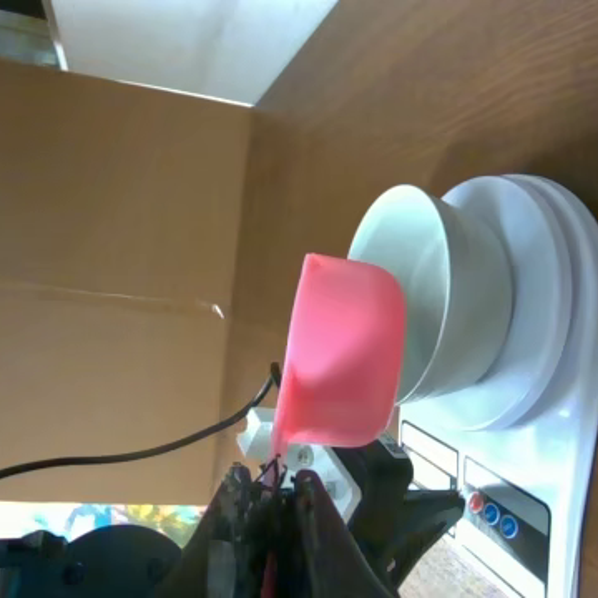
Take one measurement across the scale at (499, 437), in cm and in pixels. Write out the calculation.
Real span: about 21.6 cm
Edges: (479, 567), (533, 177)
Span in the image = sqrt((533 - 479)^2 + (567 - 177)^2) = 394 px
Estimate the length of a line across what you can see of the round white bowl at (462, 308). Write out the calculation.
Real span: about 10.6 cm
Edges: (404, 187), (470, 382)
Span in the image = sqrt((470 - 404)^2 + (382 - 187)^2) = 206 px
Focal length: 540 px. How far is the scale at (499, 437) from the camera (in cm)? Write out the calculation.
Distance from the camera = focal length * real span / span in the image = 540 * 21.6 / 394 = 29.6 cm
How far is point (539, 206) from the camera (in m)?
0.258
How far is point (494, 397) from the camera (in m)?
0.272
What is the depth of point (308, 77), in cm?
75.6
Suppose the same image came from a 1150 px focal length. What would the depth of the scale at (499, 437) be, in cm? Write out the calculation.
Distance from the camera = focal length * real span / span in the image = 1150 * 21.6 / 394 = 63.0 cm
